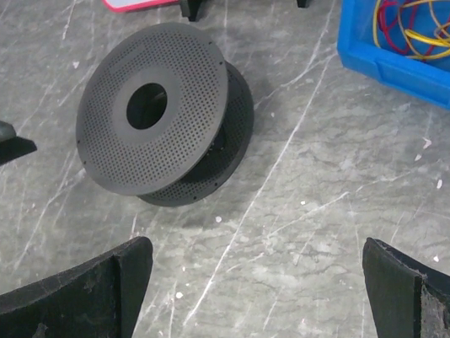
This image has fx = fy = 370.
Say whether the arm needs to shift left or right to align with the bin at pixel (420,80). right
Given the gripper's current pointing direction, how far ahead of the fingertips is the bin at pixel (420,80)? 0.193 m
